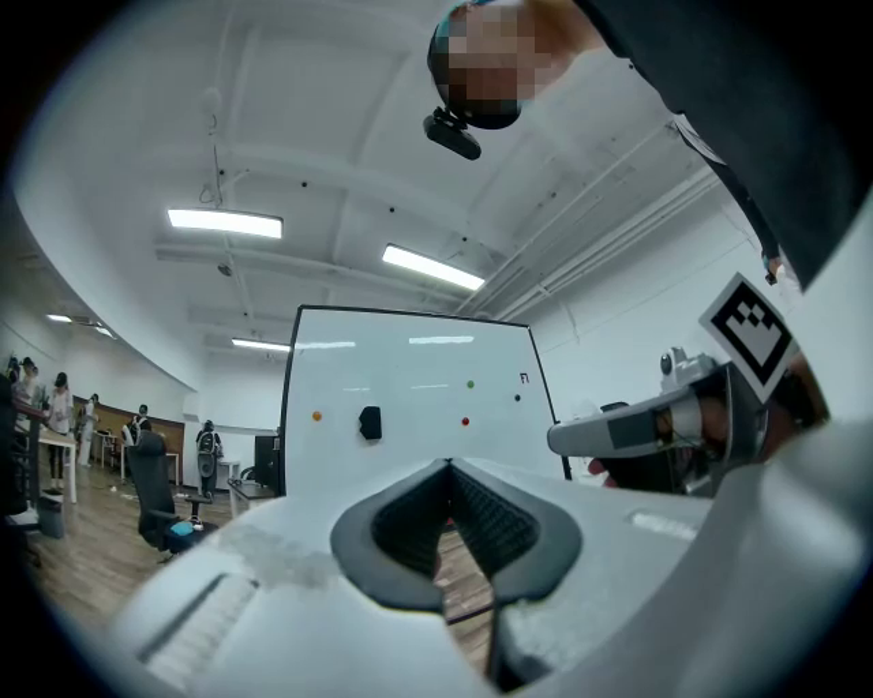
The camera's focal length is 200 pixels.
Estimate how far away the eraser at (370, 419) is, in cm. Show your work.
Actual size ≈ 11.6 cm
Opposite edges: (370, 406), (370, 441)
Apparent size = 441 − 406 = 35 px
Depth = focal length × actual size / apparent size = 200 × 11.6 / 35 = 66.3 cm
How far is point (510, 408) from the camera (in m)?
0.893
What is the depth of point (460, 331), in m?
0.975
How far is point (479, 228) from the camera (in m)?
2.444
